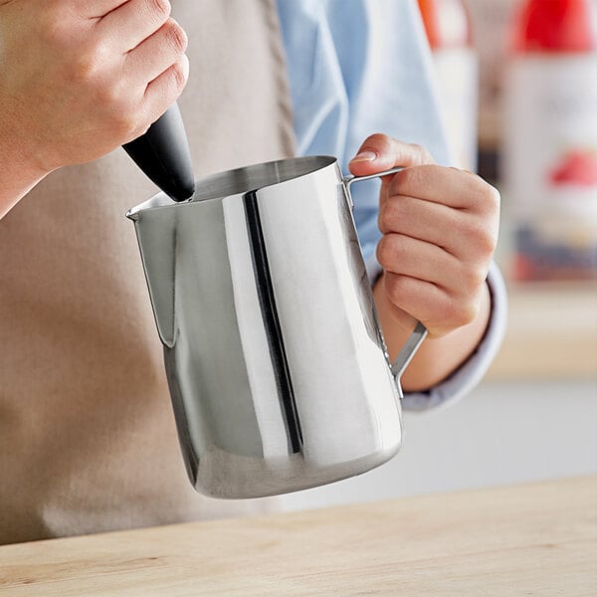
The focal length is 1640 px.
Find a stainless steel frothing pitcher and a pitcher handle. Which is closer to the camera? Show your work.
Stainless steel frothing pitcher: pixel (270, 329), depth ≈ 69.7 cm
Pitcher handle: pixel (418, 328), depth ≈ 80.4 cm
Depths: 69.7 < 80.4
Answer: stainless steel frothing pitcher
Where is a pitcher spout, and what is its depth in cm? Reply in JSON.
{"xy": [158, 260], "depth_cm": 70.6}
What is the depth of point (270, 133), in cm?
94.7
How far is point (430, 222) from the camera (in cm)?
80.7
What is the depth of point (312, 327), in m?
0.703
